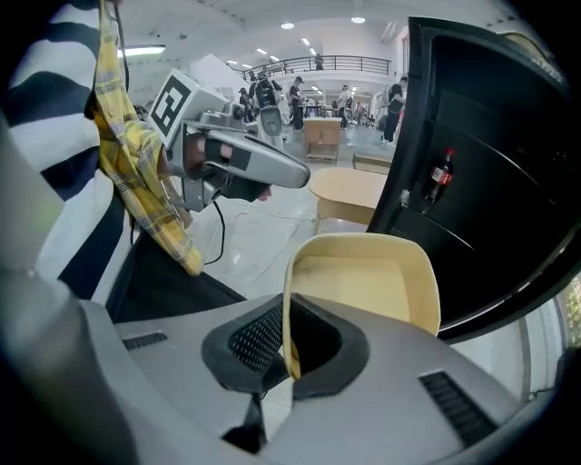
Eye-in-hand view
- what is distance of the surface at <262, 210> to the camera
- about 48.4in
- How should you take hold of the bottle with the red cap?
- Close your gripper gently around its body and keep it upright as you lift it clear.
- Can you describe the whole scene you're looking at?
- You're in a large, bright indoor space with people and furniture in the background and a railed upper level. Someone in a yellow plaid shirt and a black-and-white striped top is on the left, holding a grey device with a black-and-white marker on it. Your gripper is at a pale yellow object with rounded corners, and a dark, open compartment or door on the right has a bottle in it.
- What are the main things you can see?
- A pale yellow object with rounded corners, a dark bottle with a red cap, a handheld device with a square marker, a person in plaid, and several people in the background.
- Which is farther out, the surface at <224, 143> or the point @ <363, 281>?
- the point @ <363, 281>
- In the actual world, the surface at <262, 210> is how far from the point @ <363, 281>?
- about 46.1in
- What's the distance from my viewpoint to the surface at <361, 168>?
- about 61.1in
